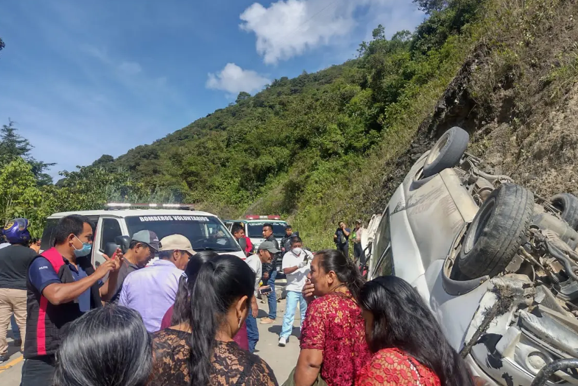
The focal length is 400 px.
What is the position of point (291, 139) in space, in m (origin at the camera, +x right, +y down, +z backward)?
(0.20, -3.87, -28.88)

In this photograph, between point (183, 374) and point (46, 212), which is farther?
point (46, 212)

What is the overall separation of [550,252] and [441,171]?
6.07 feet

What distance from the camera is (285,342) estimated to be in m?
5.88

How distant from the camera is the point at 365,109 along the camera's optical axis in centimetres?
2126

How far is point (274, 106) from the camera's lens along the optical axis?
188 feet

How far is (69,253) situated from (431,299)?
2706 mm

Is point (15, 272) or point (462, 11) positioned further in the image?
point (462, 11)

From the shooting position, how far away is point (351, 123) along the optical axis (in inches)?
867

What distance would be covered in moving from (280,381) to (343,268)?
2.66 m

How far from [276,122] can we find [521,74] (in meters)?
28.9

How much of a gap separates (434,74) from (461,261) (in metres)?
16.6

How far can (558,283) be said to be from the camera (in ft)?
9.15

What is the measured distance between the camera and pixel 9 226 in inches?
202

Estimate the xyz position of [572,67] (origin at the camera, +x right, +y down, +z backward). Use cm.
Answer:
(535, -237, -758)

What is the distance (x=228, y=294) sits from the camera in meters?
1.72

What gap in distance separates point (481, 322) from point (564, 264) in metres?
0.93

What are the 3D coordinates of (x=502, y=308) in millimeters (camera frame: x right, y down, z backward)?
(1210, 652, -2265)

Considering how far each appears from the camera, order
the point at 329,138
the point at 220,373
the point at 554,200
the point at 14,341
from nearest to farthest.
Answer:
1. the point at 220,373
2. the point at 554,200
3. the point at 14,341
4. the point at 329,138

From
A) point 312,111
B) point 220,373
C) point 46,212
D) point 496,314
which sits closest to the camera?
point 220,373

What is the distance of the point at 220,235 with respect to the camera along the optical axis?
21.2ft

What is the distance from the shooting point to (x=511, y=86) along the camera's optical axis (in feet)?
30.8

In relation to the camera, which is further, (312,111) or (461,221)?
(312,111)
